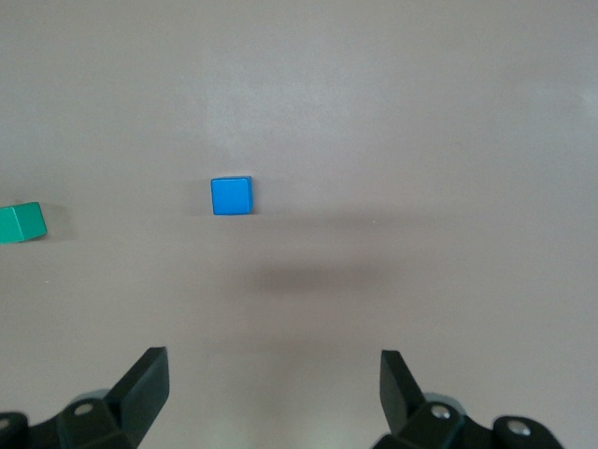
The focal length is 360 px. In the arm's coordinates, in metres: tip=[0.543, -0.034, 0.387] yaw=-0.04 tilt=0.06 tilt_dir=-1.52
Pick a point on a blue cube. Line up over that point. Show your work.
Blue cube: pixel (231, 192)
Spot straight below the gripper: (290, 221)
Offset right in the image ≈ -0.079 m
Offset up in the image ≈ 0.050 m
Image right, in the arm's axes = (cos(yaw), sin(yaw)) = (cos(-0.04), sin(-0.04)) = (0.999, -0.040)
Image up, in the arm's axes = (-sin(yaw), cos(yaw)) = (0.040, 0.999)
Move = offset right × image right + offset up × image up = -0.079 × (0.999, -0.040) + 0.050 × (0.040, 0.999) = (-0.077, 0.053) m
New position = tip + move = (0.543, -0.034) + (-0.077, 0.053) = (0.466, 0.019) m
Distance to move = √((-0.077)² + 0.053²) = 0.093 m
Lined up to begin with (within 0.02 m)? 0.093 ≥ 0.02, so no
